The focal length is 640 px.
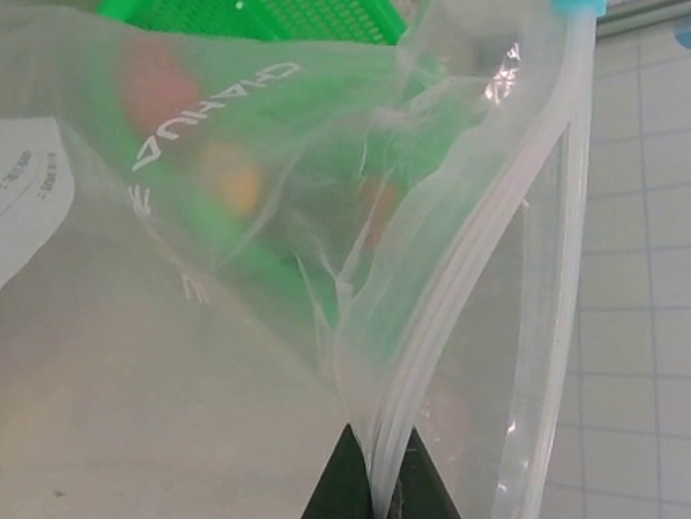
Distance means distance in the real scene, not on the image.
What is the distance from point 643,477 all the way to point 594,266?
24.9cm

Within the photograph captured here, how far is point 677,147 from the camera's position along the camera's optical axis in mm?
741

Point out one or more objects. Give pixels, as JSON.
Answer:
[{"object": "stiffer zipper", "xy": [569, 215]}]

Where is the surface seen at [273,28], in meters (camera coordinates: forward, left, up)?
(0.523, 0.059, 0.192)

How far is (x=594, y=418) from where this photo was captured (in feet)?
2.469

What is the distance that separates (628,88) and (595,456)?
45.5 cm

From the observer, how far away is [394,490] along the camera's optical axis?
0.073 metres

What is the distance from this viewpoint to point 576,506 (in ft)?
2.460

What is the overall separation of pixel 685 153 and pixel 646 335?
22.1cm

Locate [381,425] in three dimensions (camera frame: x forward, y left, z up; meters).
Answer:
(0.087, -0.005, -0.022)

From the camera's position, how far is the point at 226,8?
1.629 feet

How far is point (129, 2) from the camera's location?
331mm

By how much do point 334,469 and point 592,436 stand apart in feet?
2.487

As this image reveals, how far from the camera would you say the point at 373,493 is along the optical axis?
0.242 ft

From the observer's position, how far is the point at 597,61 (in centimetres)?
82.0
